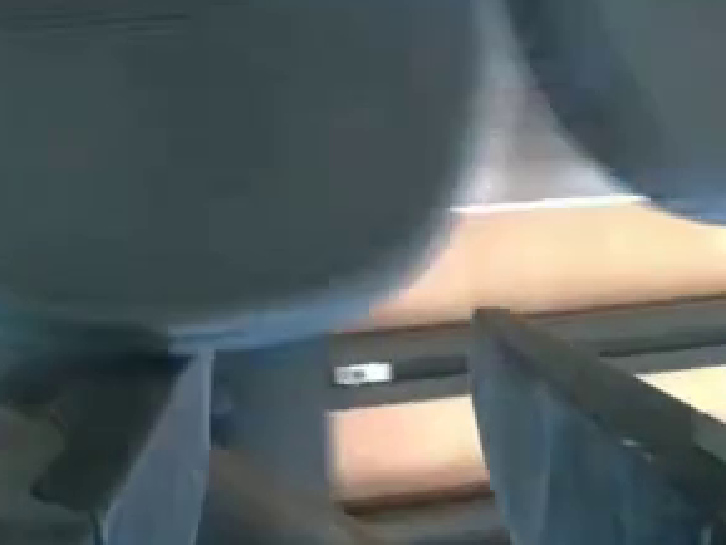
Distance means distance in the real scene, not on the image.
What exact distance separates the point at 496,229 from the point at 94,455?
0.220 meters

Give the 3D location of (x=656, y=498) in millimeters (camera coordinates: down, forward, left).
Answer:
(17, 68, -22)

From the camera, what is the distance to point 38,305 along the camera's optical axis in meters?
0.076

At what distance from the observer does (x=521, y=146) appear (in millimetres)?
115

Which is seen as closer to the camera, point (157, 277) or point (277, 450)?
point (157, 277)

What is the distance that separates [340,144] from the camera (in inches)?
3.36

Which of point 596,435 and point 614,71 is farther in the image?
point 614,71

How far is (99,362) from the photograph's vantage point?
81 mm

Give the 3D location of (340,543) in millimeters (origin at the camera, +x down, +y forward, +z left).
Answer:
(41, 128, 4)

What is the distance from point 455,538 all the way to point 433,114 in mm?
208

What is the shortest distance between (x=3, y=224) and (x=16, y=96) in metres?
0.013

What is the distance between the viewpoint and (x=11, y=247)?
0.250 ft

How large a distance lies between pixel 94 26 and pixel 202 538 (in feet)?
0.228

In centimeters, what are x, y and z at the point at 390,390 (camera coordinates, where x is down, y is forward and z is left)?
(3.6, 25.8, -0.7)

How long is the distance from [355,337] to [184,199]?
0.181 metres

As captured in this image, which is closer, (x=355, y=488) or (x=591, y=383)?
(x=591, y=383)

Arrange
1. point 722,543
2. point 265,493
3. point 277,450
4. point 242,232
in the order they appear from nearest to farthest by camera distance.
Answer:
1. point 722,543
2. point 242,232
3. point 265,493
4. point 277,450

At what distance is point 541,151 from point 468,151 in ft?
0.091

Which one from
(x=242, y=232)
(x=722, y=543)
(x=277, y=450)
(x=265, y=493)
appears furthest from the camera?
(x=277, y=450)

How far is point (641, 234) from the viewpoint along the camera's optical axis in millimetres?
290

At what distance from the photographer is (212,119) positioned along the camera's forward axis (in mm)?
82

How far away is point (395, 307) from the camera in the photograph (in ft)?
0.876

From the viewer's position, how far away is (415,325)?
27.0 cm
